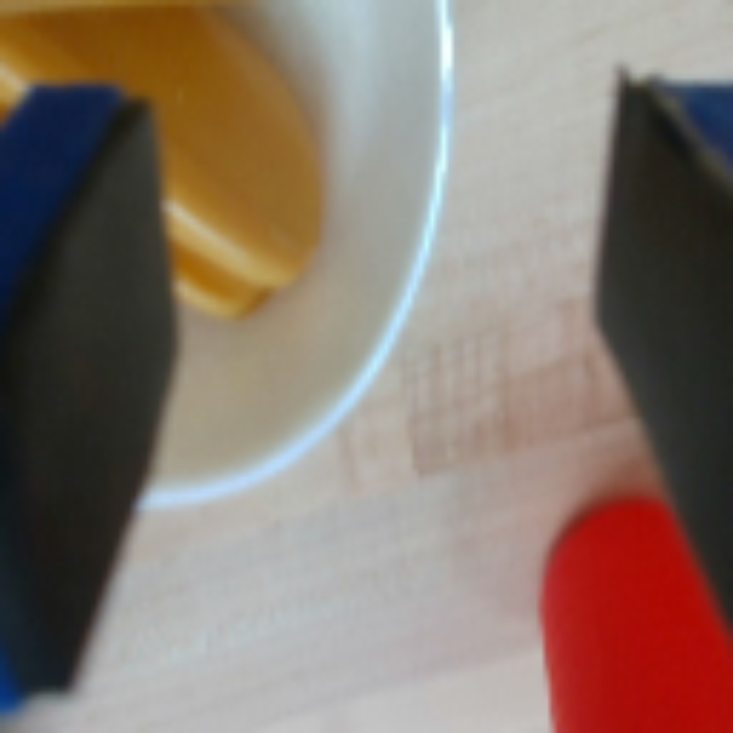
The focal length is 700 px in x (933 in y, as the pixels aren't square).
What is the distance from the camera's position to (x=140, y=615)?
9.24 inches

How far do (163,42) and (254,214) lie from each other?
3.0cm

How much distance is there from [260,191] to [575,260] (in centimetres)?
8.4

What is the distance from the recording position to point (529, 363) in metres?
0.20

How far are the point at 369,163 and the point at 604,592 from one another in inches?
4.54

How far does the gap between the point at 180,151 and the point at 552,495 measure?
0.460 ft

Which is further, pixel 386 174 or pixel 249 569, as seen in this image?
pixel 249 569

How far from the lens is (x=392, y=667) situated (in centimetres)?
25.8

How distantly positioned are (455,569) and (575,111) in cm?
12.0

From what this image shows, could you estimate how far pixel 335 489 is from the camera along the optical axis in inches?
8.45

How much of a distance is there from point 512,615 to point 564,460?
2.17 inches

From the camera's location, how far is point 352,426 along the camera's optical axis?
0.669 feet

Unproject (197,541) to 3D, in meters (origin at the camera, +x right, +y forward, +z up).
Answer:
(-0.053, 0.221, -0.041)

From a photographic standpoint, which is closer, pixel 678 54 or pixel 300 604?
pixel 678 54

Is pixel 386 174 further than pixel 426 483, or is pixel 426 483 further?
pixel 426 483

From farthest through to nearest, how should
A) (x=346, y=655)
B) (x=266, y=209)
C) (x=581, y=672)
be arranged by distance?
1. (x=346, y=655)
2. (x=581, y=672)
3. (x=266, y=209)

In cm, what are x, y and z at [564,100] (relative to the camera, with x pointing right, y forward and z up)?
(4.5, 16.5, 4.6)

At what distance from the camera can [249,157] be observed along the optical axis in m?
0.15

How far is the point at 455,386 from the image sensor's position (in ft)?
0.66

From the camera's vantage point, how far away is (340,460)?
210 millimetres

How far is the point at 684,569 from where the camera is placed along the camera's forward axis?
0.20 metres

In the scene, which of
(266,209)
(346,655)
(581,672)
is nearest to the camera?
(266,209)

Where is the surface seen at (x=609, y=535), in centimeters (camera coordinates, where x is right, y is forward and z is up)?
(7.2, 21.2, -3.8)
